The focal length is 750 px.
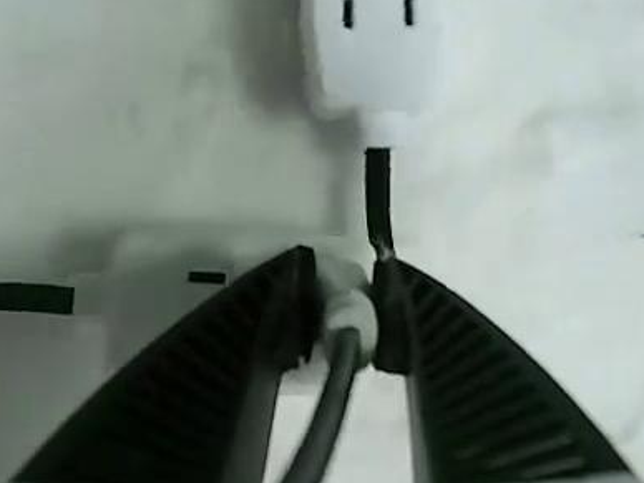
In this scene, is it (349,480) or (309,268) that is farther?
(349,480)

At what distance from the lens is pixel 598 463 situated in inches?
3.37

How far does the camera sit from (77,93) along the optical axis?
159mm

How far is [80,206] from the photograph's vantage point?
0.158m

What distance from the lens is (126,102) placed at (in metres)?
0.160

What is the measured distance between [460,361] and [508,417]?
1.4 cm

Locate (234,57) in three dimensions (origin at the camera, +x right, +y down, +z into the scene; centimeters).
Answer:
(-1.9, -4.0, 16.1)

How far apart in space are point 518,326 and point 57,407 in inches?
3.79

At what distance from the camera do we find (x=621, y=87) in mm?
164

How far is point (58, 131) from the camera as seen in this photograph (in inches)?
6.24

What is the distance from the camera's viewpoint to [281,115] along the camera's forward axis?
6.34 inches

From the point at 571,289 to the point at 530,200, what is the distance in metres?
0.021

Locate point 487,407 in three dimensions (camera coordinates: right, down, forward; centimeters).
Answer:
(2.1, 2.1, 9.7)

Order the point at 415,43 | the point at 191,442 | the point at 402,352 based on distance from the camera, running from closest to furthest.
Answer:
the point at 191,442 → the point at 402,352 → the point at 415,43

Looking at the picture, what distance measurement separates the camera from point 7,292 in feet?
0.509

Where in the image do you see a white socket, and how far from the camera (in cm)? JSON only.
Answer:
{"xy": [370, 32], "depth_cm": 14.9}

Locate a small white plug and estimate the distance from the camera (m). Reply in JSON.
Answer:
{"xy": [337, 317], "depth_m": 0.122}

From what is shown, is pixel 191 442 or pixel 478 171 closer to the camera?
pixel 191 442
